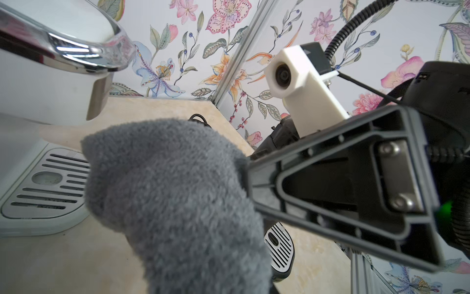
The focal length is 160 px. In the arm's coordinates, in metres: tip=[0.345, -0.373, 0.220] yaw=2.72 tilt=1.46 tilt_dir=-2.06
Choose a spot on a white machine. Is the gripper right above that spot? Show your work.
White machine: at (64, 45)
Going straight down, the gripper lands at: (233, 236)
Gap right in the picture ≈ -0.138 m
Gap up in the picture ≈ 0.070 m
Picture right, in the arm's axes = (cos(yaw), sin(yaw)) = (cos(2.72), sin(2.72)) = (-0.912, 0.409)
Picture up, in the arm's axes = (-sin(yaw), cos(yaw)) = (-0.409, -0.912)
Move = gap right · picture right + gap up · picture up = -0.138 · (-0.912, 0.409) + 0.070 · (-0.409, -0.912) = (0.097, -0.120) m
Goal = tip + move = (0.345, -0.373) + (0.097, -0.120) = (0.442, -0.493) m
Length of the move = √(0.097² + (-0.120)²) = 0.154 m
Lined up (within 0.02 m)? 0.154 ≥ 0.02, so no
